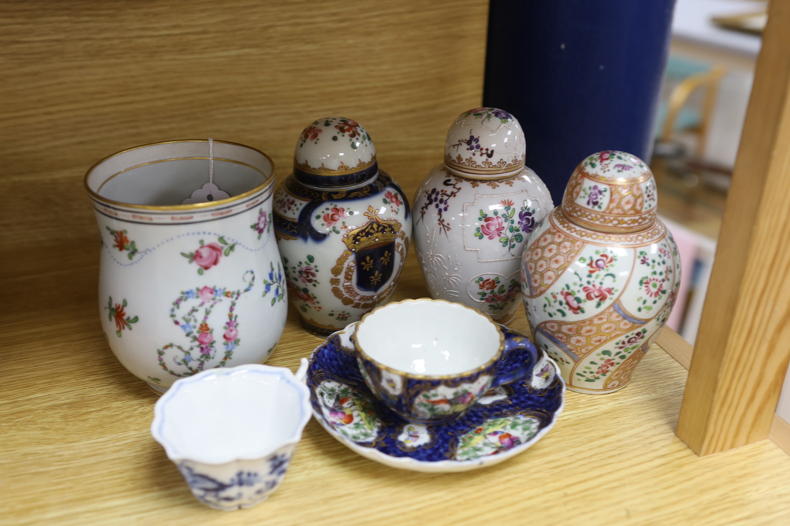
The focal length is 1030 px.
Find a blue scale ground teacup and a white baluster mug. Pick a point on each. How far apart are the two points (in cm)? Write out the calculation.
Blue scale ground teacup: at (436, 358), depth ≈ 59.6 cm
White baluster mug: at (186, 259), depth ≈ 54.1 cm
Offset in the image plane ≈ 14.5 cm
Depth offset = 59.6 - 54.1 = 5.5 cm
Total distance = √(offset in the image plane² + depth offset²) = √(14.5² + 5.5²) = 15.5 cm
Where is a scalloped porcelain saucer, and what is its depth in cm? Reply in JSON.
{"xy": [431, 443], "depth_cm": 54.9}
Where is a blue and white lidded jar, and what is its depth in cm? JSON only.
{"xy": [339, 227], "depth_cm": 59.7}
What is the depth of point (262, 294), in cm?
57.3
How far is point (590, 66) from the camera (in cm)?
70.6
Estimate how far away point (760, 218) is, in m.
0.494
